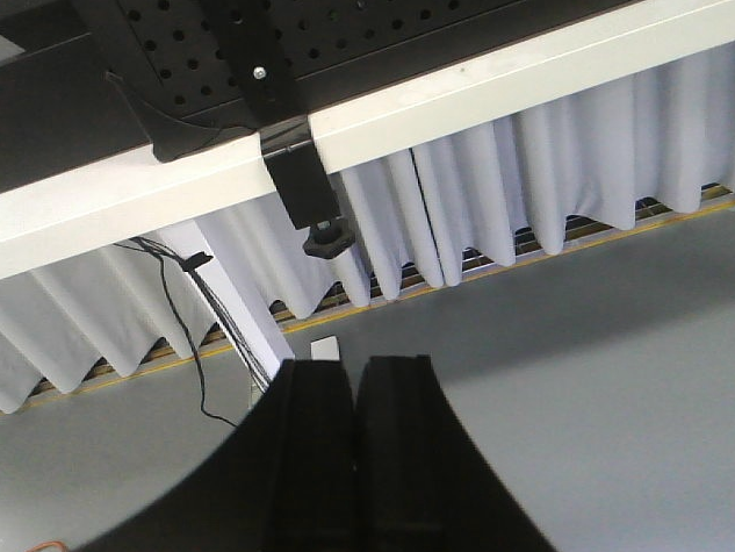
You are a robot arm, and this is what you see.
I need the actual distance from the spot at column 729, row 214 to the spot at column 621, row 165, not the on-screen one.
Options: 0.7 feet | 1.5 feet | 0.5 feet | 1.1 feet
1.1 feet
I'd like the distance from the camera to the spot at column 621, row 165.
Options: 2.6 feet | 4.0 feet | 1.7 feet
4.0 feet
Measure the straight-line distance from the spot at column 492, row 295 to the spot at column 447, row 327.
Options: 1.0 feet | 0.4 feet | 2.1 feet | 0.2 feet
0.4 feet
What is the direct line distance between the spot at column 45, row 349 and the spot at column 663, row 129?
Options: 4.9 feet | 3.2 feet
4.9 feet
How far back from the lens is the spot at column 264, row 57?
Options: 1.8 feet | 5.0 feet | 3.0 feet | 1.1 feet
1.1 feet
What distance separates the spot at column 45, row 349 from the camera?
Options: 4.6 feet | 2.6 feet
4.6 feet
